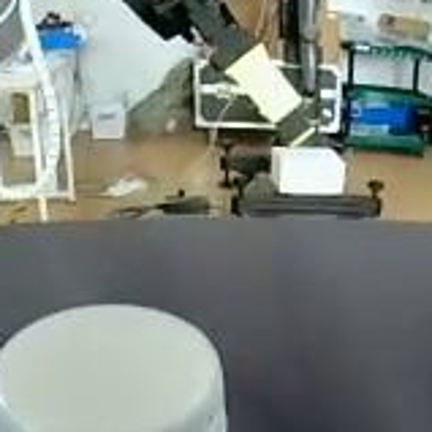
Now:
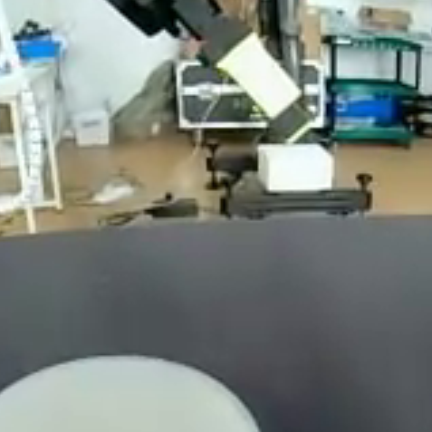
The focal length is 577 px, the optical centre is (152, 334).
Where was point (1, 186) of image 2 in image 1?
[15, 175]
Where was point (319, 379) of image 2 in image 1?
[310, 370]
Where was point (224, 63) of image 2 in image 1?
[232, 71]
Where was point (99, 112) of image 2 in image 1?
[116, 106]
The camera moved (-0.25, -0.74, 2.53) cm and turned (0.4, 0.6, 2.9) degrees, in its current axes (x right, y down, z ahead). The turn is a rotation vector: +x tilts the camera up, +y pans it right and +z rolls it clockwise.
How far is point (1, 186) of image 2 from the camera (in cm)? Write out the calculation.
In image 1: (15, 175)
Lens distortion: too large to triangulate
Depth ≈ 290.6 cm
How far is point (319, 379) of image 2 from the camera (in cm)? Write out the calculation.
In image 1: (310, 370)
Lens distortion: too large to triangulate
Depth ≈ 38.8 cm
